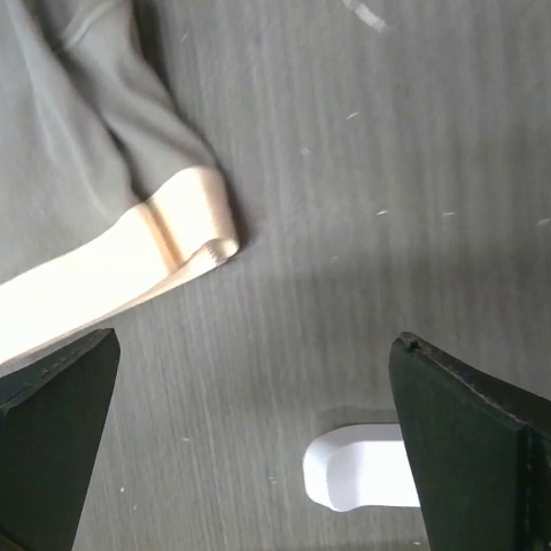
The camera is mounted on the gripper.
the grey cloth at (13, 83) lateral side relative to the gripper: Left
the grey cloth at (13, 83) depth along approach from the gripper tips: 0.159 m
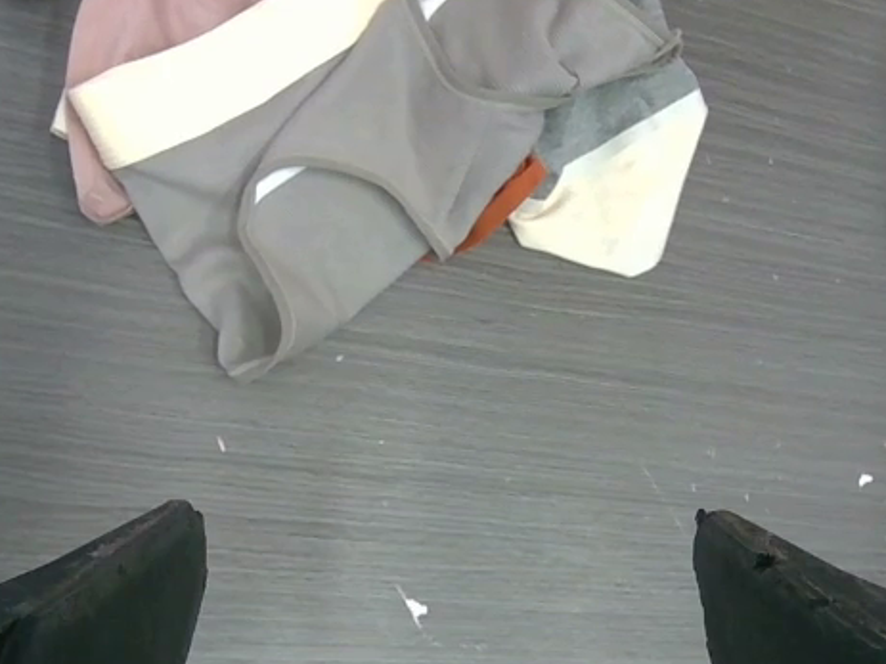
the grey cloth at (408, 127) lateral side relative to the gripper: Left
the grey cloth at (408, 127) depth along approach from the gripper tips: 0.269 m
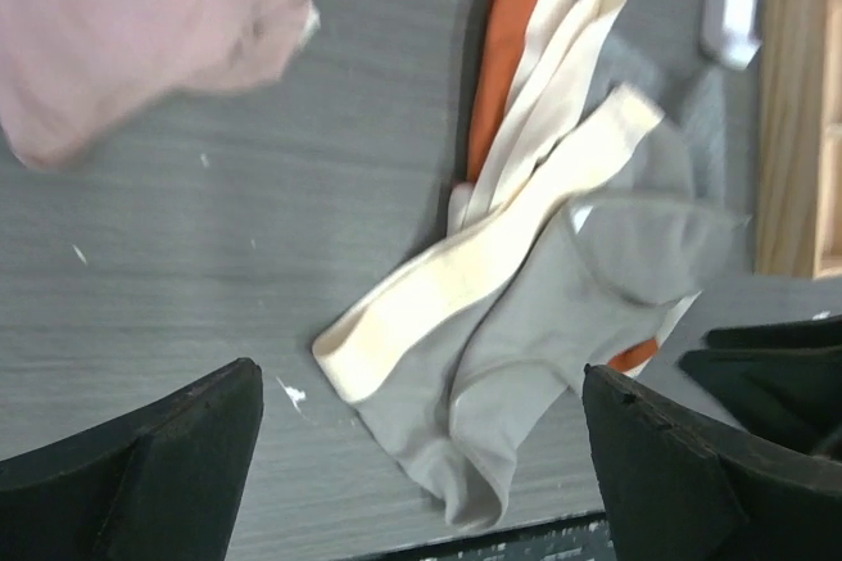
the grey cloth at (616, 263) lateral side relative to the gripper: Right
the grey cloth at (616, 263) depth along approach from the gripper tips: 0.144 m
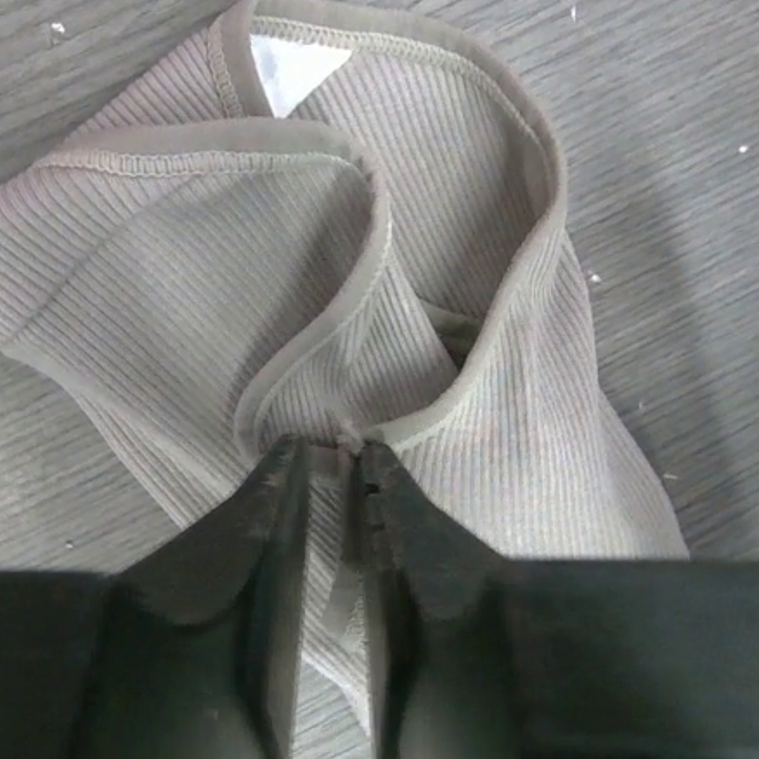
the cloth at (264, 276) lateral side relative to the gripper: Left
the cloth depth along approach from the gripper tips: 0.030 m
